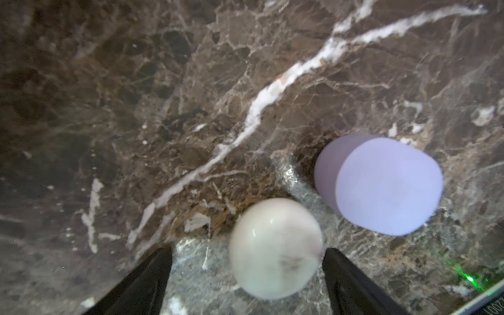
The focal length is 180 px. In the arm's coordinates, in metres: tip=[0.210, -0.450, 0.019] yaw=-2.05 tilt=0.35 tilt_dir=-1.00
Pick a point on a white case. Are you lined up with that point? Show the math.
White case: pixel (274, 248)
Where the gripper would land: (246, 256)
Gap right in the image ≈ 0.011 m
Gap up in the image ≈ 0.012 m
Image right, in the arm's axes = (cos(yaw), sin(yaw)) = (cos(-2.05), sin(-2.05)) = (-0.461, -0.887)
Image up, in the arm's axes = (-sin(yaw), cos(yaw)) = (0.887, -0.461)
Move = gap right * image right + gap up * image up = 0.011 * (-0.461, -0.887) + 0.012 * (0.887, -0.461) = (0.006, -0.015) m
Goal = tip + move = (0.210, -0.450) + (0.006, -0.015) = (0.216, -0.465) m
Distance to move = sqrt(0.006^2 + (-0.015)^2) = 0.016 m
Lined up (within 0.02 m)? 0.016 < 0.02, so yes
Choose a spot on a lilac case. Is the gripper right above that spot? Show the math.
Lilac case: pixel (379, 185)
Where the gripper would land: (246, 256)
Gap right in the image ≈ 0.058 m
Gap up in the image ≈ 0.041 m
Image right, in the arm's axes = (cos(yaw), sin(yaw)) = (cos(-2.05), sin(-2.05)) = (-0.461, -0.887)
Image up, in the arm's axes = (-sin(yaw), cos(yaw)) = (0.887, -0.461)
Move = gap right * image right + gap up * image up = 0.058 * (-0.461, -0.887) + 0.041 * (0.887, -0.461) = (0.010, -0.070) m
Goal = tip + move = (0.210, -0.450) + (0.010, -0.070) = (0.220, -0.520) m
Distance to move = sqrt(0.010^2 + (-0.070)^2) = 0.071 m
Lined up (within 0.02 m)? 0.071 >= 0.02, so no
